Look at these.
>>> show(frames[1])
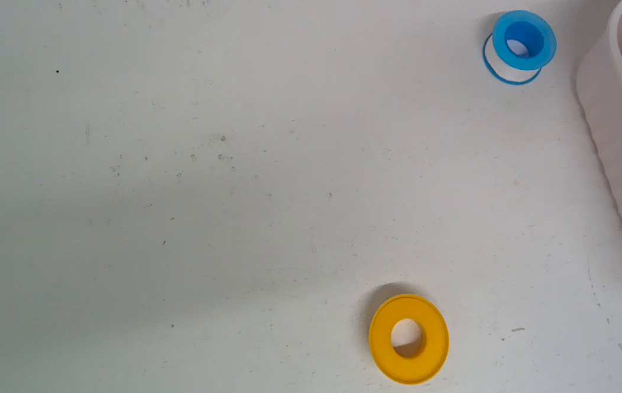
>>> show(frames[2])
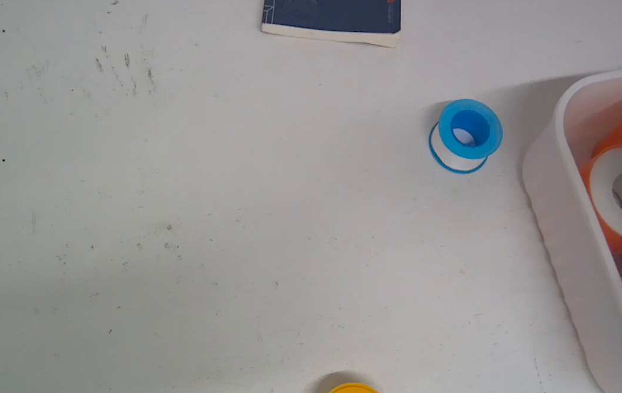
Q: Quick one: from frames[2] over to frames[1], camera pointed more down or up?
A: down
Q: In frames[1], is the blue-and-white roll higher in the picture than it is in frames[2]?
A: yes
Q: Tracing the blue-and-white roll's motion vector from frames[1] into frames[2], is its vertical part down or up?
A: down
